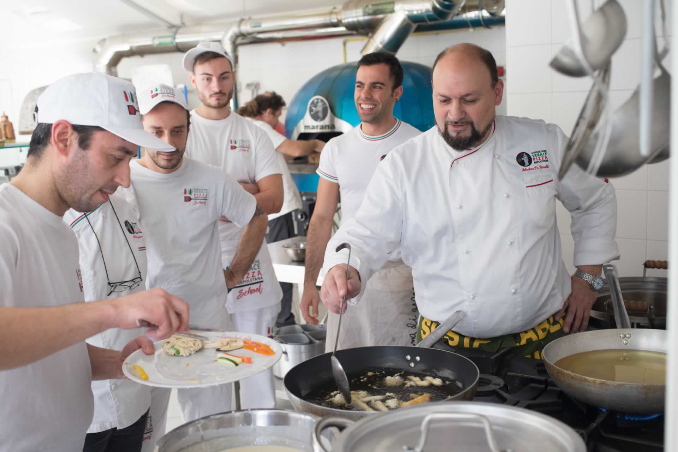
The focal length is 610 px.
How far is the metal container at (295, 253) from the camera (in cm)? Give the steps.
Opposite edges: (282, 246), (305, 246)
Real size ≈ 14.1 cm
Size in pixels = 305 − 282 = 23 px
Distance = focal length × real size / size in pixels = 610 × 14.1 / 23 = 374.0 cm
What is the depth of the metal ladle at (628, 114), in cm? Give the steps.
Opposite edges: (669, 73), (581, 168)
Real size ≈ 17.0 cm
Size in pixels = √((669 − 581)² + (168 − 73)²) = 129 px
Distance = focal length × real size / size in pixels = 610 × 17.0 / 129 = 80.4 cm
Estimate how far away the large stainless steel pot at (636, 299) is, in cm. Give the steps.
Opposite edges: (592, 308), (666, 307)
Real size ≈ 27.8 cm
Size in pixels = √((666 − 592)² + (308 − 307)²) = 74 px
Distance = focal length × real size / size in pixels = 610 × 27.8 / 74 = 229.2 cm
